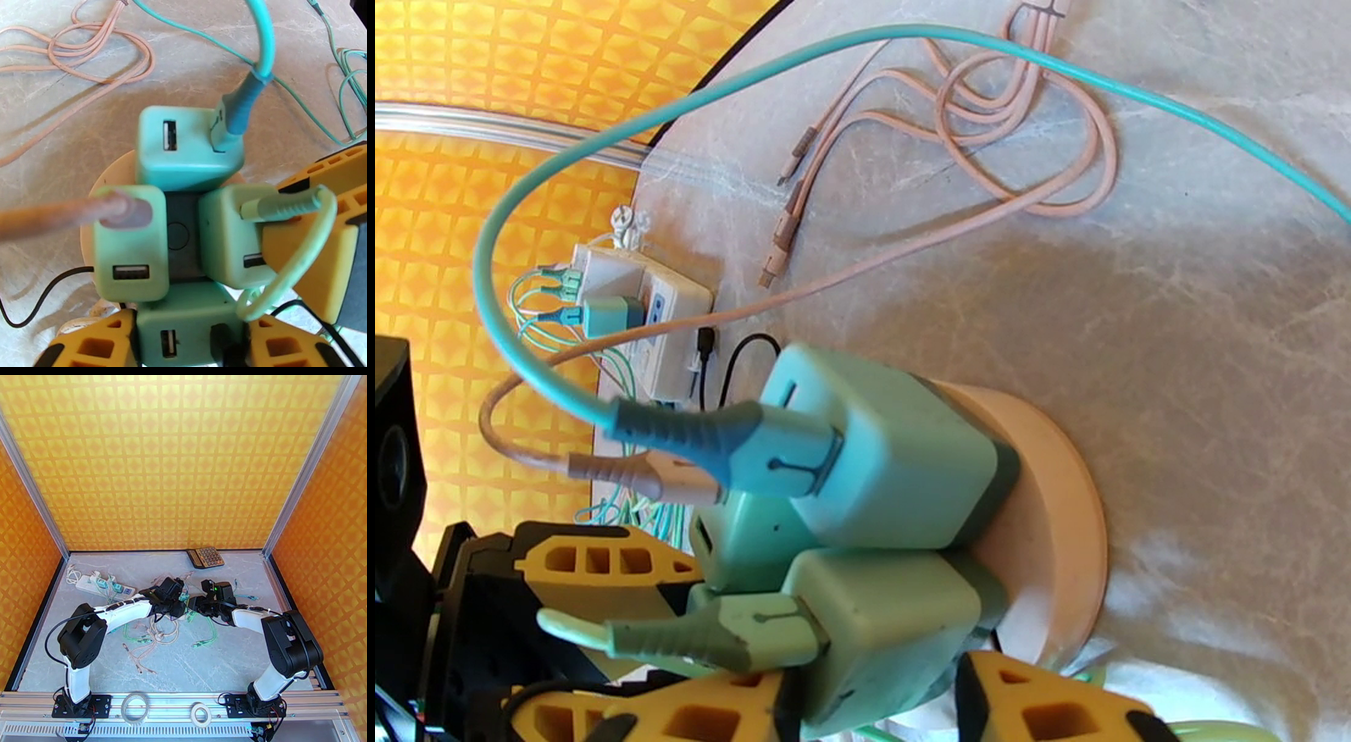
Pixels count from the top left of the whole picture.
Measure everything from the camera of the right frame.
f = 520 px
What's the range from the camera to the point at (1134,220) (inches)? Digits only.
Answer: 4.7
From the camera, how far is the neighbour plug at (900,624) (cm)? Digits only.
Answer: 8.2
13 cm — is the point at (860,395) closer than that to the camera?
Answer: Yep.
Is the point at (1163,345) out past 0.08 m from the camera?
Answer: Yep.
